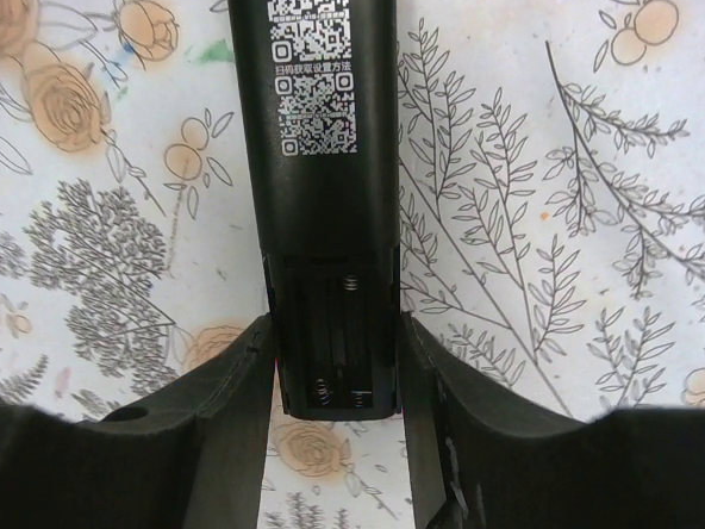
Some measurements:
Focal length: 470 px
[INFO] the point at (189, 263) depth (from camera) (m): 0.16
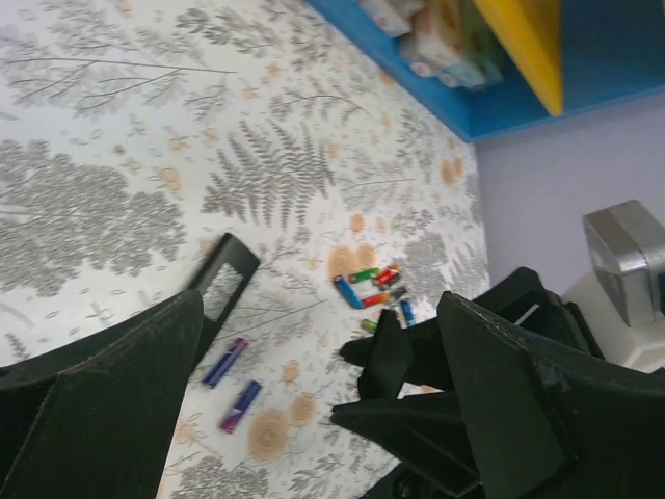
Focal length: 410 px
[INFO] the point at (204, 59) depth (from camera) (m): 0.32
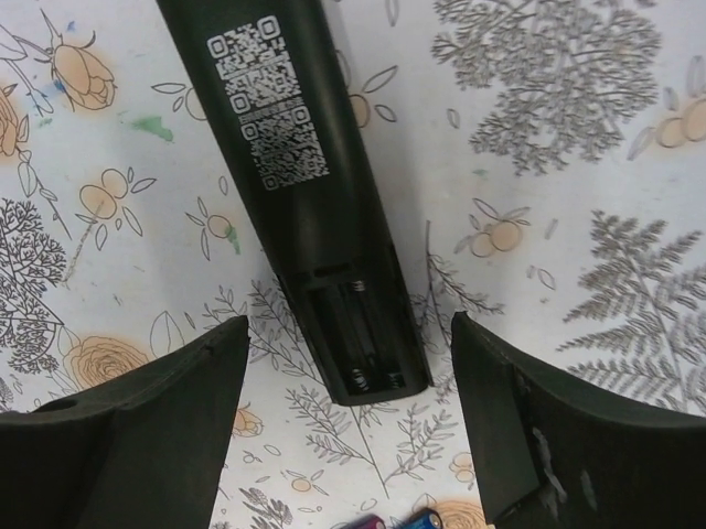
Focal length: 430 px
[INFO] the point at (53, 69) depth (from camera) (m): 0.13
